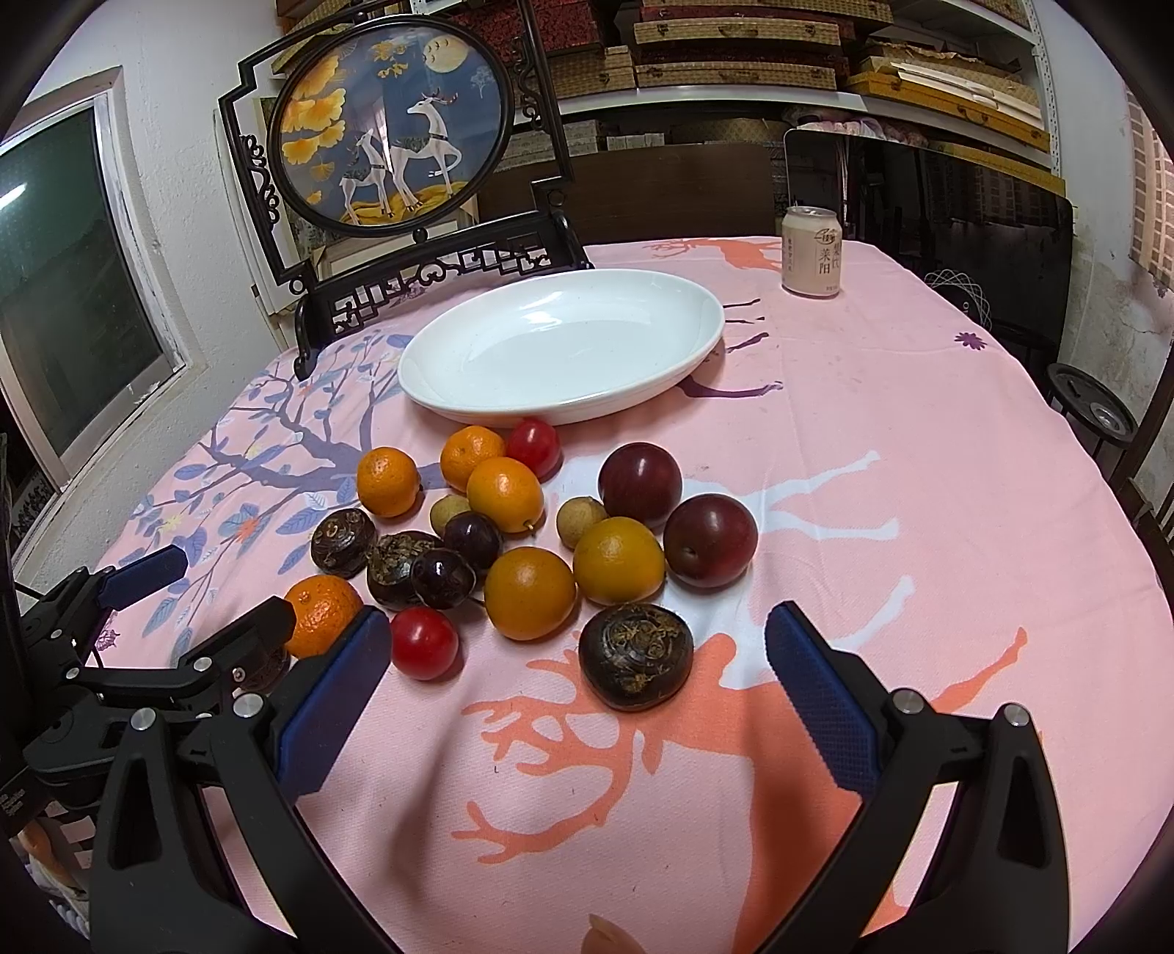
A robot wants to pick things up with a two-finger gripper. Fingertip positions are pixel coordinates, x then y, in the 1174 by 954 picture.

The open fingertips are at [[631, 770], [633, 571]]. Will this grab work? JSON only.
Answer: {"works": false, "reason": "blocked"}

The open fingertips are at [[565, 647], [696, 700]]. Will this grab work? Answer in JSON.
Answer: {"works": true}

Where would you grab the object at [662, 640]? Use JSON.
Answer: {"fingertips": [[555, 674], [722, 644]]}

